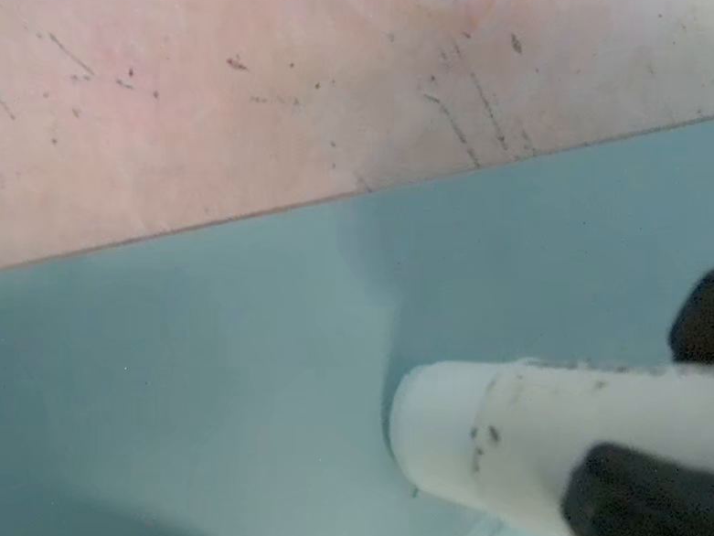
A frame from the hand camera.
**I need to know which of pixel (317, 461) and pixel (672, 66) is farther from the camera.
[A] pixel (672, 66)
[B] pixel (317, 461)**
[A] pixel (672, 66)

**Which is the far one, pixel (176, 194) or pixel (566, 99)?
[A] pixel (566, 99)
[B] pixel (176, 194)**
[A] pixel (566, 99)

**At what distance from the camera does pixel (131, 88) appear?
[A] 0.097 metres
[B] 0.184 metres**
[A] 0.097 metres

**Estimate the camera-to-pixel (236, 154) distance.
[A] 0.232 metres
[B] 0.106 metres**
[B] 0.106 metres

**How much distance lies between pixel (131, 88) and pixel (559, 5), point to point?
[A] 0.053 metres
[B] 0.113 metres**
[B] 0.113 metres

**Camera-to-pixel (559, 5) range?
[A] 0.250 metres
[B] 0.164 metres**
[B] 0.164 metres

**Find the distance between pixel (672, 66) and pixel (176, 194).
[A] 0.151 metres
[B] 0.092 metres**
[A] 0.151 metres

